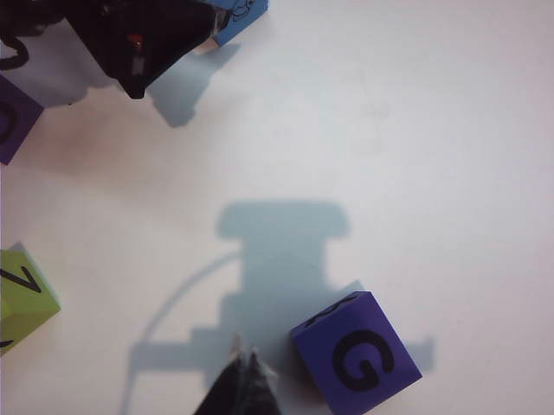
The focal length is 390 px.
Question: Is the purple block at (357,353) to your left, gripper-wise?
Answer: No.

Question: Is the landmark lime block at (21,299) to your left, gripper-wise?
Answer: Yes.

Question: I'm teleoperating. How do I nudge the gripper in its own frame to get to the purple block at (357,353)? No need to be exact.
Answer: Shift 5 cm right, 9 cm down and 8 cm forward.

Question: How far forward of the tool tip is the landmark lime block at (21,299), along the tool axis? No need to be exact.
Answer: Around 11 cm forward.

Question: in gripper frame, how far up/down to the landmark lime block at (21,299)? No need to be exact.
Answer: Move 9 cm down.

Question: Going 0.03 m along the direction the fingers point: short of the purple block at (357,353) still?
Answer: Yes.

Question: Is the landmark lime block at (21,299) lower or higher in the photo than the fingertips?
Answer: The landmark lime block at (21,299) is higher in the photo.

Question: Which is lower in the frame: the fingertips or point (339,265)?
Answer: The fingertips are lower in the frame.

